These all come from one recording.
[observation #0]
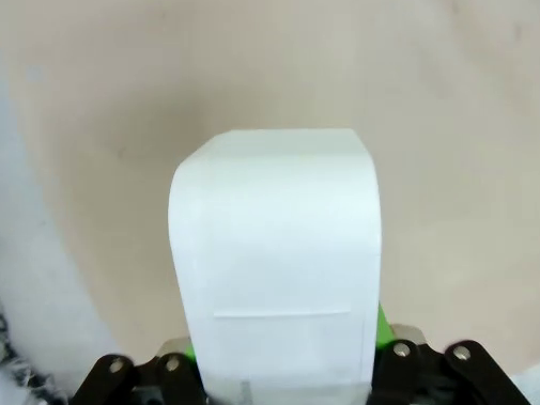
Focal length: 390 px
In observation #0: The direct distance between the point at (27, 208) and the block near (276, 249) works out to 134.0cm.
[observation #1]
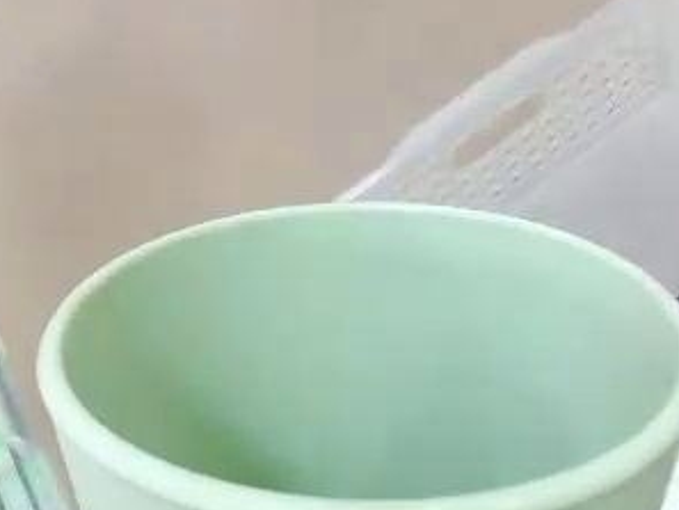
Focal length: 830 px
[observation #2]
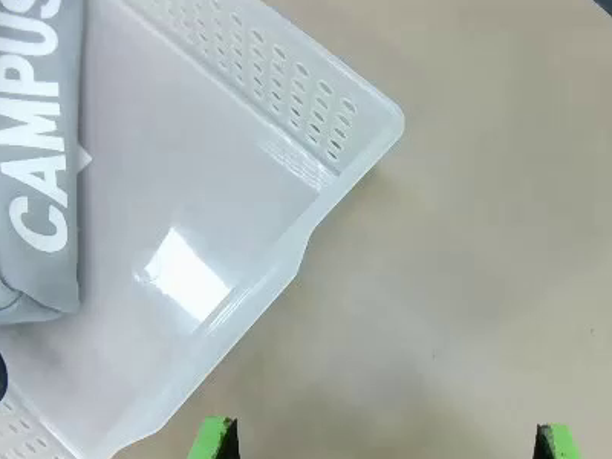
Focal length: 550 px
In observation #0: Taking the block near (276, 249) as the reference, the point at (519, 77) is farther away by 15.9cm.
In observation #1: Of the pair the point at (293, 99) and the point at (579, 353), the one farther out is the point at (293, 99).
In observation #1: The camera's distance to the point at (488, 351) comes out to 12.6cm.
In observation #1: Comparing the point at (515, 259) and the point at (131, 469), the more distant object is the point at (515, 259).
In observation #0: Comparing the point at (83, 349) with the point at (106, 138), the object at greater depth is the point at (83, 349).
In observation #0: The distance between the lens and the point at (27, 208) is 114.0cm.
